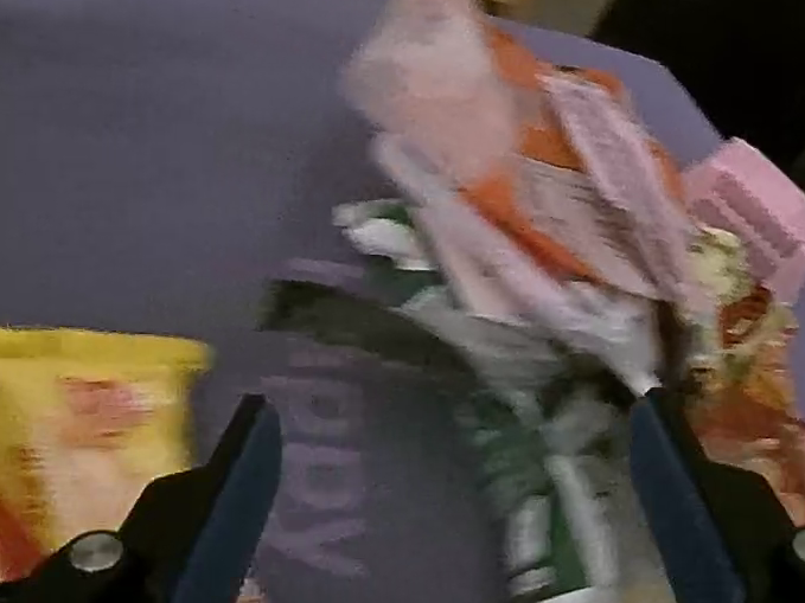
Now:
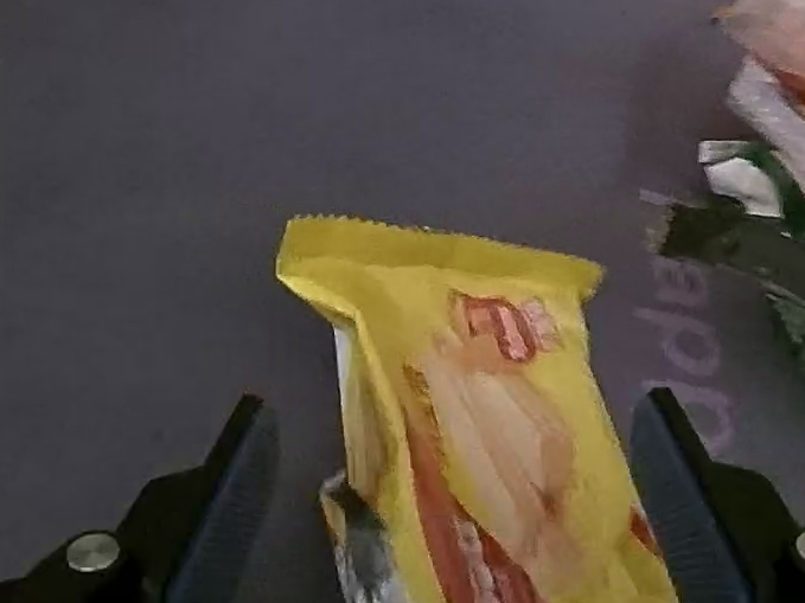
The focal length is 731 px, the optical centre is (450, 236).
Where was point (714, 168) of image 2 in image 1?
[354, 231]
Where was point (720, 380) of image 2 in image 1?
[352, 438]
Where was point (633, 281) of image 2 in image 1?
[262, 351]
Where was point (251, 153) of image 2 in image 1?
out of view
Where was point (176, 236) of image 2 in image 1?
out of view
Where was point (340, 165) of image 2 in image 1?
[2, 270]
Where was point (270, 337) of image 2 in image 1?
out of view
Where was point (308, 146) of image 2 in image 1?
out of view
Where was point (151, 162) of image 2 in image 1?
out of view
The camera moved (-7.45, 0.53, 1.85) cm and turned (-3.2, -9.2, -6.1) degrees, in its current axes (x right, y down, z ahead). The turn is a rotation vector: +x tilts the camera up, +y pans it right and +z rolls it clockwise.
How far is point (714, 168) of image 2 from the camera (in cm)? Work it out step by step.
Same point in image 1: (354, 231)
Lens distortion: too large to triangulate
Depth ≈ 21.7 cm
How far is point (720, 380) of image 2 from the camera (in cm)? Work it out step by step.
Same point in image 1: (352, 438)
Lens distortion: too large to triangulate
Depth ≈ 18.6 cm
